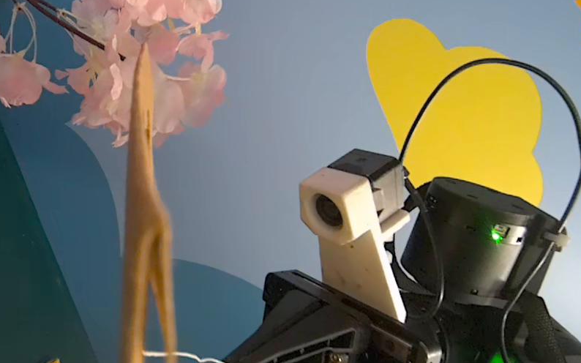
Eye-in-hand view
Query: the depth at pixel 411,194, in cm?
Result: 31.0 centimetres
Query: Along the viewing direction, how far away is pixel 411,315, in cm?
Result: 33.0 centimetres
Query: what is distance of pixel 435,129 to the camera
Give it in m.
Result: 0.744 metres
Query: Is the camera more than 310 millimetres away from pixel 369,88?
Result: yes
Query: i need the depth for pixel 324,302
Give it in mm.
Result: 317 millimetres
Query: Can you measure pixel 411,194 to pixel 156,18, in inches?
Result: 6.7 inches
